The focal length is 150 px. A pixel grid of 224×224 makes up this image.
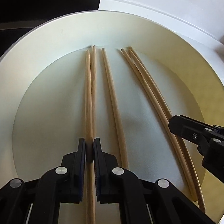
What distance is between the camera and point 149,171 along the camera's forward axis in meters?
0.147

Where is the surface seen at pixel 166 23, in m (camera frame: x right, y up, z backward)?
(0.156, 0.230, -0.321)

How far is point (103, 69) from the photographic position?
18.2 cm

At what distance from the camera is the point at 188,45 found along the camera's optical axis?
0.589 ft

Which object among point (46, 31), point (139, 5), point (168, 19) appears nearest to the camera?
point (46, 31)

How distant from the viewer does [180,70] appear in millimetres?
214

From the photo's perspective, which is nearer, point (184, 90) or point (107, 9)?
point (184, 90)

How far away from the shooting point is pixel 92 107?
15.7 cm

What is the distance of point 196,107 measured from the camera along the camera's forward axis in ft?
0.681

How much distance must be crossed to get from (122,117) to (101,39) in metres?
0.113

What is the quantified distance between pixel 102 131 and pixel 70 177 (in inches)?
3.13

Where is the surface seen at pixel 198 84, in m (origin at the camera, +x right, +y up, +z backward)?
(0.139, 0.040, -0.200)

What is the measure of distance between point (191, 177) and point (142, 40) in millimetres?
198

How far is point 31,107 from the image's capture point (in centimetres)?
14.1

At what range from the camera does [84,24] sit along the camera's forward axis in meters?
0.158

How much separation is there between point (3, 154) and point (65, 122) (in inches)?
2.77

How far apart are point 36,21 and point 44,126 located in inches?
8.68

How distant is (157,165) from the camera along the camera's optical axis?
0.151 m

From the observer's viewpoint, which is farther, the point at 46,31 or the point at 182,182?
the point at 182,182

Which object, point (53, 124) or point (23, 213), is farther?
point (53, 124)

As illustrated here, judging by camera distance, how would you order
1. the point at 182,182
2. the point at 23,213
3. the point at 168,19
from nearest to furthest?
the point at 23,213 < the point at 182,182 < the point at 168,19

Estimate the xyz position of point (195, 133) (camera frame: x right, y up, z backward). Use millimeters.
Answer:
(73, -19, -113)

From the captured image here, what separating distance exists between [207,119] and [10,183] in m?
0.249
